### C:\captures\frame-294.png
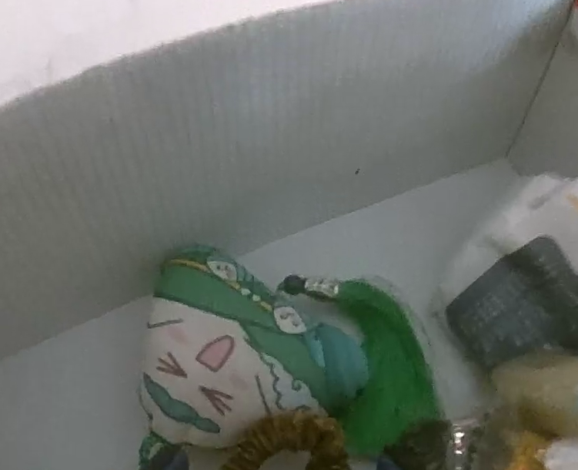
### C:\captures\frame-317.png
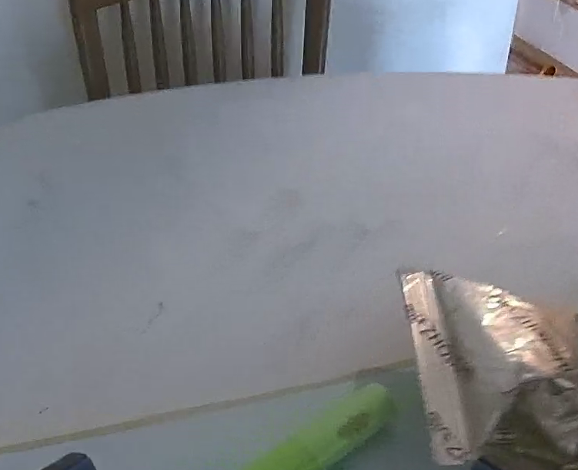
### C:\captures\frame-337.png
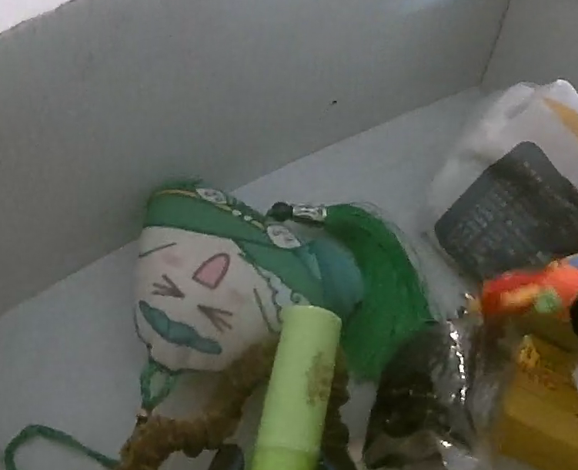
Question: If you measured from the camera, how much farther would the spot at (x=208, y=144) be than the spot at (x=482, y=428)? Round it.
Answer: About 2 inches.

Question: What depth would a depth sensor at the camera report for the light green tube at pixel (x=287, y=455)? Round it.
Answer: About 5 inches.

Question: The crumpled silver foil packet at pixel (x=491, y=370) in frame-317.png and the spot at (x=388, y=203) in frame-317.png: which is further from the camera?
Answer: The spot at (x=388, y=203) in frame-317.png.

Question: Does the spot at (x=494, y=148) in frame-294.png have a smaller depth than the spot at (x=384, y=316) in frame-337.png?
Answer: No.

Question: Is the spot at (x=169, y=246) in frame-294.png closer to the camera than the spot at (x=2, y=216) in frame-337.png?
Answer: No.

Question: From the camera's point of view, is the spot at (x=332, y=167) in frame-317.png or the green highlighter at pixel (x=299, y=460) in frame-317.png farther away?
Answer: The spot at (x=332, y=167) in frame-317.png.

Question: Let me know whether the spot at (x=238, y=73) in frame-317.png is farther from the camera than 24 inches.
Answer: Yes.

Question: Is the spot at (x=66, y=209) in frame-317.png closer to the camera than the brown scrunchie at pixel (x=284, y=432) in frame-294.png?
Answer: No.

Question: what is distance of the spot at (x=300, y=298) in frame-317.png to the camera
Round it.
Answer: About 11 inches.

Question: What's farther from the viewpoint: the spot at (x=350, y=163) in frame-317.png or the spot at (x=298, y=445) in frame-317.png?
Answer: The spot at (x=350, y=163) in frame-317.png.

